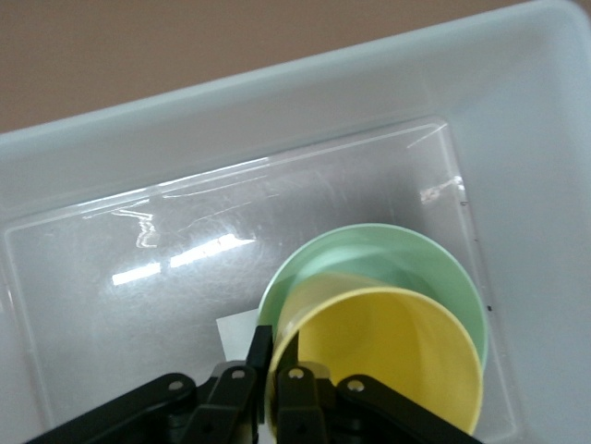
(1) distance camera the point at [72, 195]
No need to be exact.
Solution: Approximately 0.21 meters.
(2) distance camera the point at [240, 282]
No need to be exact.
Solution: Approximately 0.23 meters.
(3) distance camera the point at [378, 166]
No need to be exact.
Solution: Approximately 0.23 meters.
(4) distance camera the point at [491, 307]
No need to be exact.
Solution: Approximately 0.23 meters.
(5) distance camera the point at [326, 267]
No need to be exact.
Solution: Approximately 0.20 meters.
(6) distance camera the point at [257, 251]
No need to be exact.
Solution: Approximately 0.23 meters.
